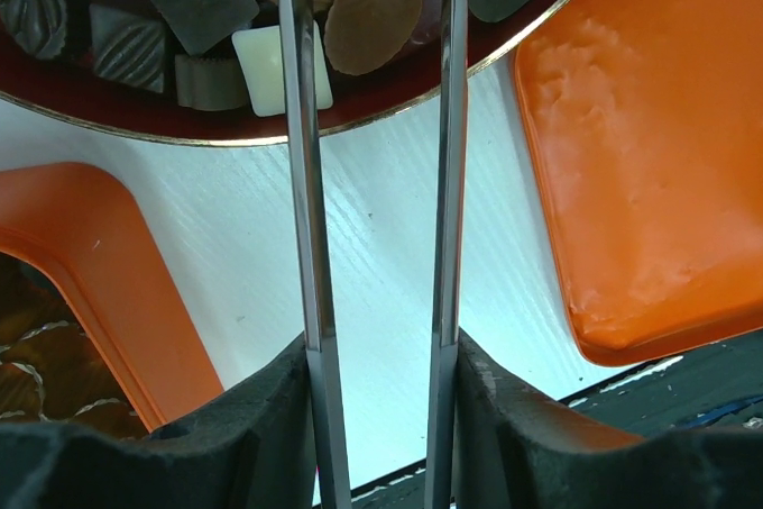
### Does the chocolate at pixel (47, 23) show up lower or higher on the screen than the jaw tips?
The chocolate at pixel (47, 23) is higher in the shot.

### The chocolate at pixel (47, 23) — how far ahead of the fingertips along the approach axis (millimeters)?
73 millimeters along the approach axis.

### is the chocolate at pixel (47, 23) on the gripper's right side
No.

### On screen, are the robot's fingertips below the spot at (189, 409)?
No.

